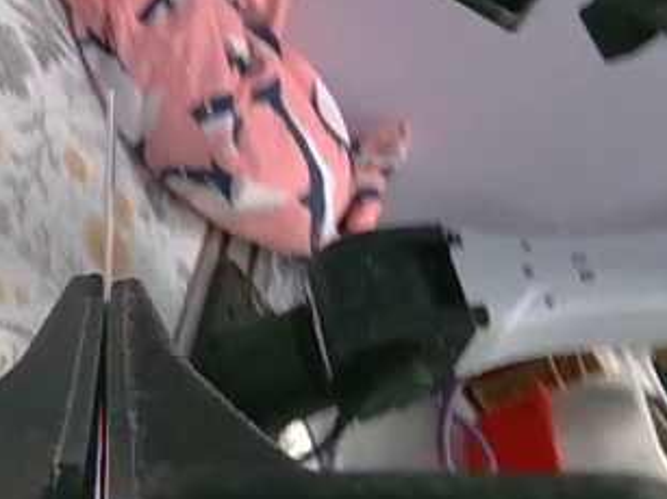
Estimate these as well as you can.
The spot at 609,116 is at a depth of 78.5 centimetres.
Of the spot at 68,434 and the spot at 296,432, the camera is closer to the spot at 68,434.
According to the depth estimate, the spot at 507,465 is 86.7 centimetres from the camera.
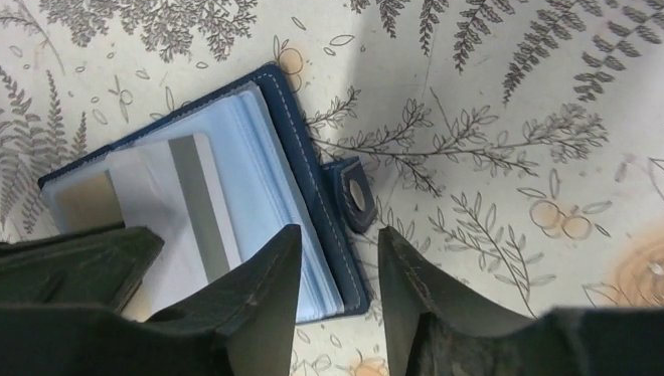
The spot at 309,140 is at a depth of 16.8 centimetres.
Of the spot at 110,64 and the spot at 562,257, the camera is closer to the spot at 562,257.
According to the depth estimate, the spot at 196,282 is 19.5 centimetres from the camera.
